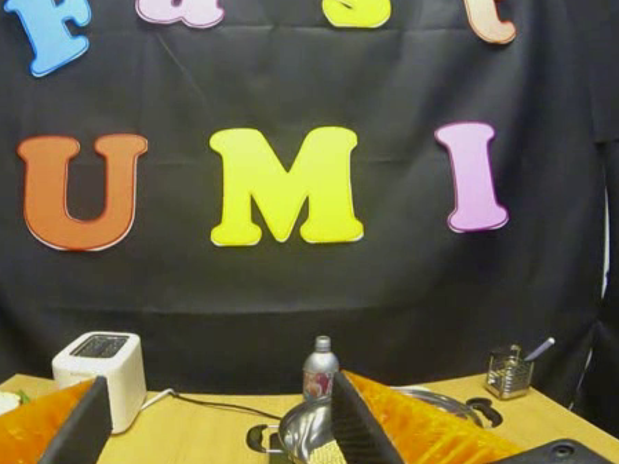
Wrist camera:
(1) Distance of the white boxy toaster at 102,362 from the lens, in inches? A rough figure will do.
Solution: Roughly 24 inches from the viewpoint.
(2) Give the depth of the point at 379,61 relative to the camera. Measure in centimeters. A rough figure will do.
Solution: Depth: 103 centimeters.
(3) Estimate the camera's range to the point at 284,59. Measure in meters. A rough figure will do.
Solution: Somewhere near 1.01 meters.
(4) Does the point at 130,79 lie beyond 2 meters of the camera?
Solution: No
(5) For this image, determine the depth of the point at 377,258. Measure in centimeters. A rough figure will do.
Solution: Depth: 100 centimeters.
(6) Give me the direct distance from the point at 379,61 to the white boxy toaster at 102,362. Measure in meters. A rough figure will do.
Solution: The distance is about 0.98 meters.
